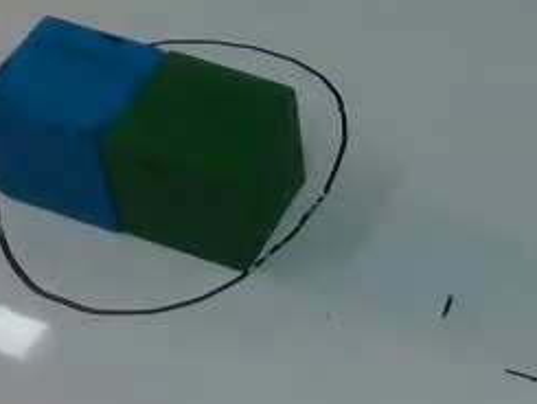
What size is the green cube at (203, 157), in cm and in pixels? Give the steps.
Real size: about 6.9 cm
Edge pixels: (111, 127), (296, 189)
Apparent size = sqrt((296 - 111)^2 + (189 - 127)^2) = 195 px
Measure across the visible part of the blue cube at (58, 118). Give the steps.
Real size: about 6.4 cm
Edge pixels: (34, 202), (85, 30)
Apparent size = sqrt((85 - 34)^2 + (202 - 30)^2) = 179 px
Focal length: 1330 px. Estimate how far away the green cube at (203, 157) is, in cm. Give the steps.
Distance from the camera = focal length * real size / apparent size = 1330 * 6.9 / 195 = 47.1 cm
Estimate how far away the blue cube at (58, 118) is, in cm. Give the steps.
Distance from the camera = focal length * real size / apparent size = 1330 * 6.4 / 179 = 47.6 cm
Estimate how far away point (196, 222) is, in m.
0.454
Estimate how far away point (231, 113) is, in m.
0.447
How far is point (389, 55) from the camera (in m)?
0.543
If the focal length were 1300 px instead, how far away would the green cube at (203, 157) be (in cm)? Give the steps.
Distance from the camera = focal length * real size / apparent size = 1300 * 6.9 / 195 = 46.0 cm
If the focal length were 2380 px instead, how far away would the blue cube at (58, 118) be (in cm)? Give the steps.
Distance from the camera = focal length * real size / apparent size = 2380 * 6.4 / 179 = 85.1 cm
